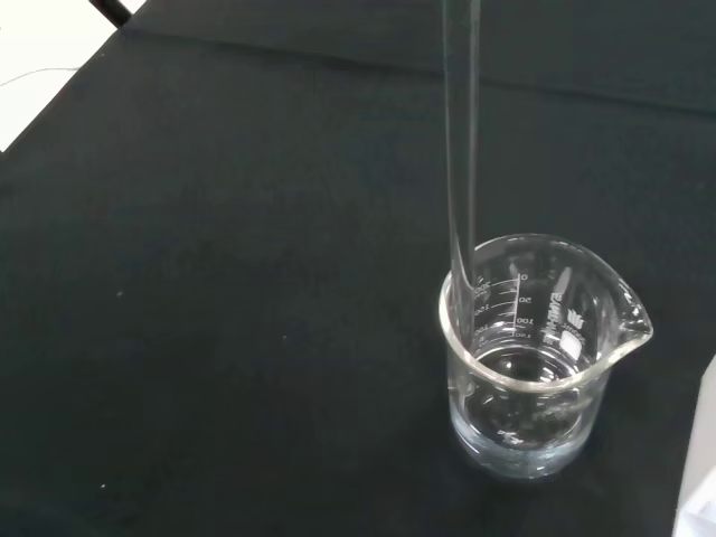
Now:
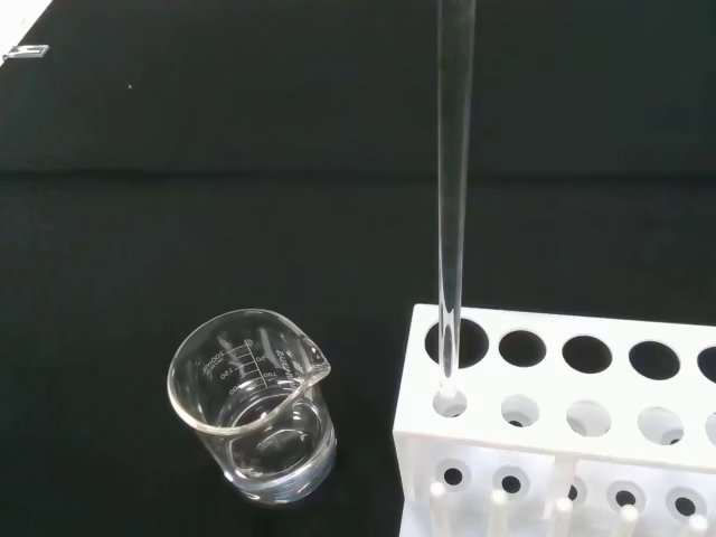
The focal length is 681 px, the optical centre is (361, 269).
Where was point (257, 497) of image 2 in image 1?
[489, 463]
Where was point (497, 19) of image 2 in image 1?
out of view
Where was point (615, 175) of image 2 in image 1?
out of view
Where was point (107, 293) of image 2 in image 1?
[320, 191]
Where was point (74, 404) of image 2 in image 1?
[277, 306]
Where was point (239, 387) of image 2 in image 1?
[488, 329]
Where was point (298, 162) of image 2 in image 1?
[550, 79]
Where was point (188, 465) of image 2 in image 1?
[402, 405]
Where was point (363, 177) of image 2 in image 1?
[632, 108]
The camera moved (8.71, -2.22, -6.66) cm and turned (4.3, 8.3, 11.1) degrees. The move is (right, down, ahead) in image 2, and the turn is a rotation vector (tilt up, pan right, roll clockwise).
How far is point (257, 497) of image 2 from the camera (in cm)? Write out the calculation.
In image 1: (489, 463)
Lens distortion: small
Without the rotation = (489, 463) rotated by (-4.3, -8.3, -11.1) degrees = (431, 496)
Parallax in x = 431 − 257 = 174 px
Pixels from centre = 431 − 361 = 70 px
Depth = (focal length × move right − pixels from centre × move ahead) ÷ parallax = (681 × 8.71 − 70 × (-6.66)) ÷ 174 = (5931.51 − (-466.2)) ÷ 174 = 6397.71 ÷ 174 = 36.8 cm
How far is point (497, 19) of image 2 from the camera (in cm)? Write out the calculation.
In image 1: out of view, so can't triangulate
Estimated depth ≈ 65.7 cm
